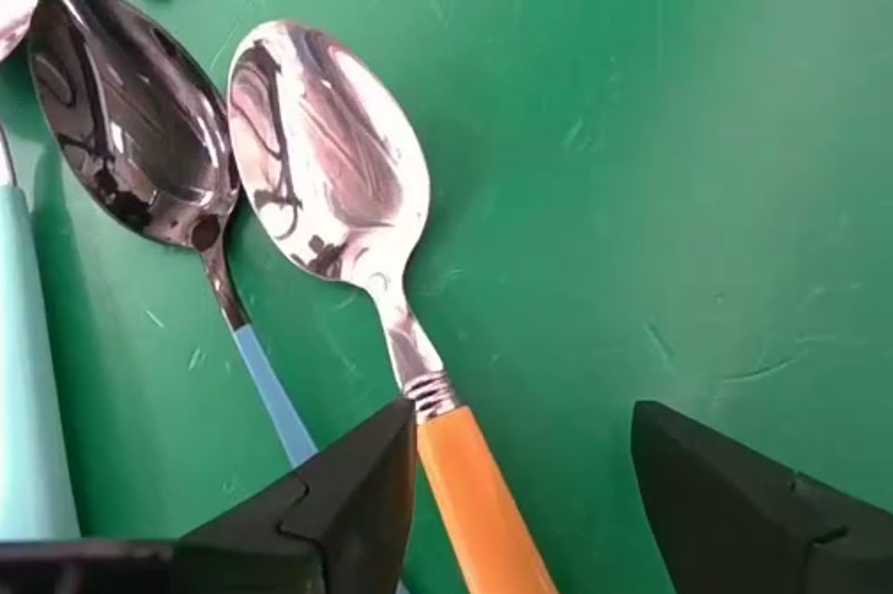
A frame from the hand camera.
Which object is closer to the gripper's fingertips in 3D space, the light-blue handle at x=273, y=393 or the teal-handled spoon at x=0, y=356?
the light-blue handle

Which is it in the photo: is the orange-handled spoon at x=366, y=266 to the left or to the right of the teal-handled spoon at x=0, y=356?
right

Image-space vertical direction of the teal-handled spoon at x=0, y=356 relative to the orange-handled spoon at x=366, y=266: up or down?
down

